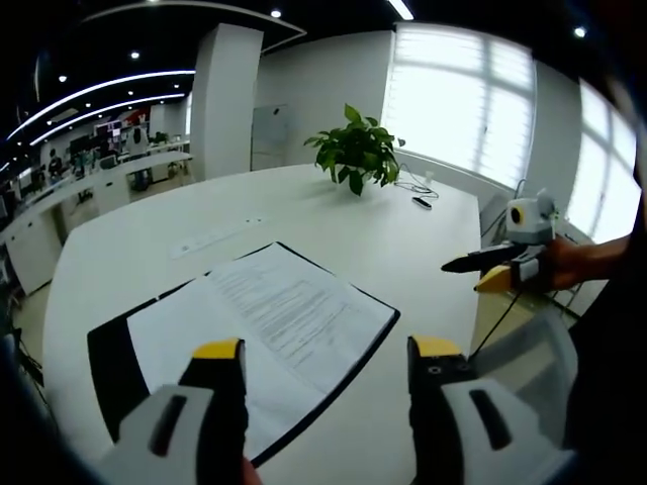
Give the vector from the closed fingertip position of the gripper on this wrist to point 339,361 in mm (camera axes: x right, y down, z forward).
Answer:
(13, 96, 132)

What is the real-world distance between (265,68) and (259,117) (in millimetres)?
1072

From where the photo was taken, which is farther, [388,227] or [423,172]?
[423,172]

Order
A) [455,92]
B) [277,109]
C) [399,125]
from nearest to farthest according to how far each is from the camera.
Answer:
1. [455,92]
2. [399,125]
3. [277,109]

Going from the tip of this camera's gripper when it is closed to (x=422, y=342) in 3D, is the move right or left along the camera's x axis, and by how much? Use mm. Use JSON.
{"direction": "right", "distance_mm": 47}

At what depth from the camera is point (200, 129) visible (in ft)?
6.909

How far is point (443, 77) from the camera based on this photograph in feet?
4.969

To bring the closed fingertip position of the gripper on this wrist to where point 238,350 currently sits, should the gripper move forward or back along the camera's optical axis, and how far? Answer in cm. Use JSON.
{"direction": "back", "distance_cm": 2.7}

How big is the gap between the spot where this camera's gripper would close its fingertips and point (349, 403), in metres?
0.165

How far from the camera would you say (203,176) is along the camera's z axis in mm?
2387

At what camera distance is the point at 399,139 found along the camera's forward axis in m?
0.809

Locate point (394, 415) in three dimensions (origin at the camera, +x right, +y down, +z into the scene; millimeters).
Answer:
(84, 212, 186)

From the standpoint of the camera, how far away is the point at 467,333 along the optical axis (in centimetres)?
30.0

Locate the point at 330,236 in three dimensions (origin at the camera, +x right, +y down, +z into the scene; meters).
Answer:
(0.010, -0.015, 0.557)

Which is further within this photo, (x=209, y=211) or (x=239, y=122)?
(x=239, y=122)

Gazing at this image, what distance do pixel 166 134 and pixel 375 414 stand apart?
6.126 metres

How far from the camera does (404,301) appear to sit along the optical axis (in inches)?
14.59

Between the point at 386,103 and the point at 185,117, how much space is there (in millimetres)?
6613

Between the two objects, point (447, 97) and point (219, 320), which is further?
point (447, 97)

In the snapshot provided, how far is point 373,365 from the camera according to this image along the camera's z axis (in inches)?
10.02

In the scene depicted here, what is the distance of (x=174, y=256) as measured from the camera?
0.401 meters

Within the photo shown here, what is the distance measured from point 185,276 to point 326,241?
33.8 centimetres

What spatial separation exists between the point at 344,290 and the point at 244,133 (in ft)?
9.755

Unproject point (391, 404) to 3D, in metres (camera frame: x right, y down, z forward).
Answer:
(0.082, 0.203, 0.201)

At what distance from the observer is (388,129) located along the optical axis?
2178mm

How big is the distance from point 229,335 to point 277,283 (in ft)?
0.437

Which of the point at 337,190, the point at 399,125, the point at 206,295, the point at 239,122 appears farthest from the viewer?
the point at 239,122
